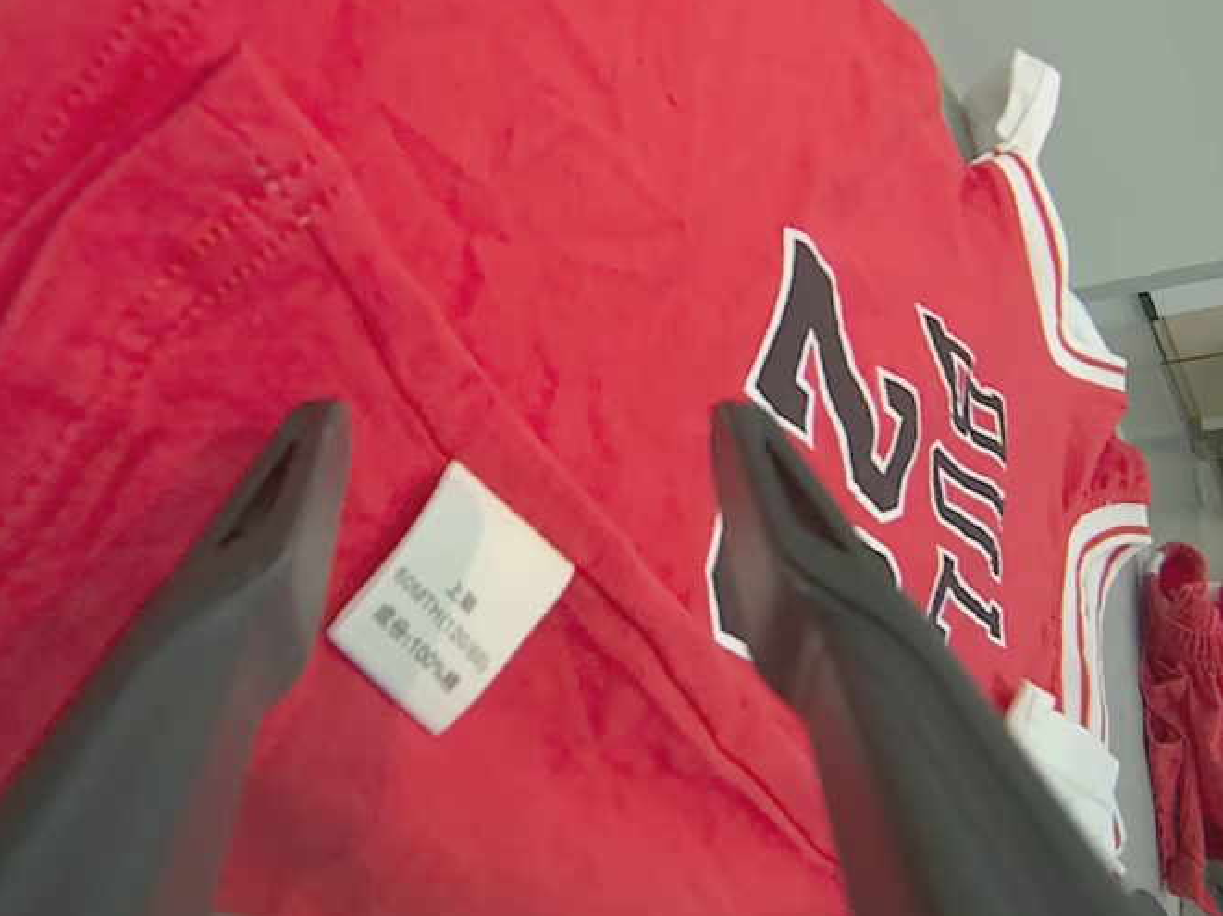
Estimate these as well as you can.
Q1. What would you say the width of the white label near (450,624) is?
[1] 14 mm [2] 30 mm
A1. 2

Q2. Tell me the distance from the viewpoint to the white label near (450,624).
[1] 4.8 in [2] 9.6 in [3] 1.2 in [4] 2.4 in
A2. 1

